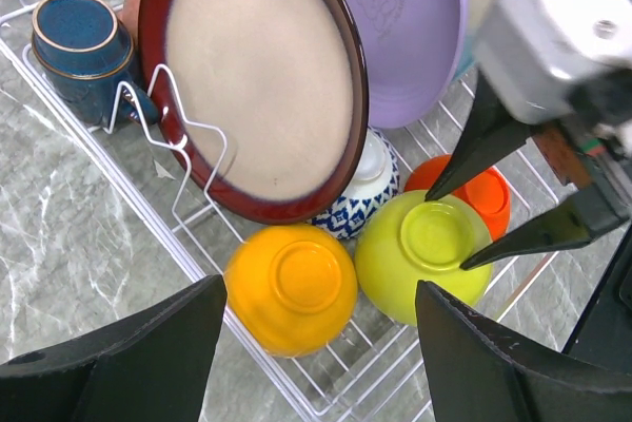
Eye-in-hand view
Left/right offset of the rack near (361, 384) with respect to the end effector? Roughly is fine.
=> right 1 in
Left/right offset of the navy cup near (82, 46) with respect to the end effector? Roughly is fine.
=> left 6 in
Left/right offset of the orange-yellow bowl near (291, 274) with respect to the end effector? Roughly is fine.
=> left 1 in
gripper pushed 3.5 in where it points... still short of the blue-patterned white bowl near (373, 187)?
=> yep
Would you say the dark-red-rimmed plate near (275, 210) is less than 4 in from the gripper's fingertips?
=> nope
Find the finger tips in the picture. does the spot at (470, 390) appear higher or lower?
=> lower
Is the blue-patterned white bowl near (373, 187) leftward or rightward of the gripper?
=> right
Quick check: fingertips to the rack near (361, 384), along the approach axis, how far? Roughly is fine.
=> approx. 2 in
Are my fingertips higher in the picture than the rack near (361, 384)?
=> yep
